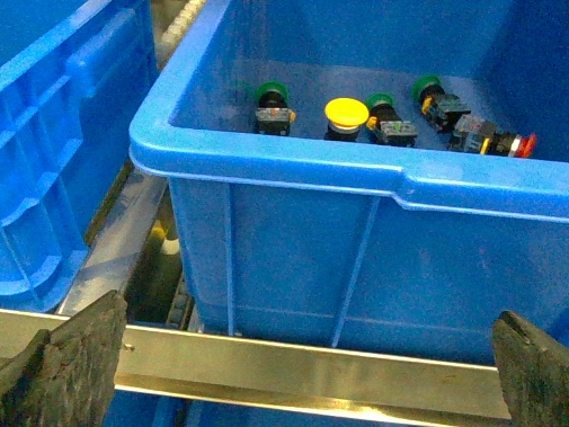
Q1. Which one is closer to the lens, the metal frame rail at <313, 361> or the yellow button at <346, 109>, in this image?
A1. Between the metal frame rail at <313, 361> and the yellow button at <346, 109>, the one that comes first in depth is the metal frame rail.

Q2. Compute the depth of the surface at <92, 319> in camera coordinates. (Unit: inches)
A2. The depth of the surface at <92, 319> is 3.5in.

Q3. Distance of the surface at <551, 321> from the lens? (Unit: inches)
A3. The surface at <551, 321> appears at a camera distance of 10.0in.

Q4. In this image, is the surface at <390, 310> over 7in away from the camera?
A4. yes

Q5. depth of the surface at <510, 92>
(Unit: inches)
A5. Measured from the camera, the surface at <510, 92> is 21.8in away.

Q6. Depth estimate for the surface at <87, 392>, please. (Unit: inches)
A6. In this image, the depth of the surface at <87, 392> is roughly 3.2in.

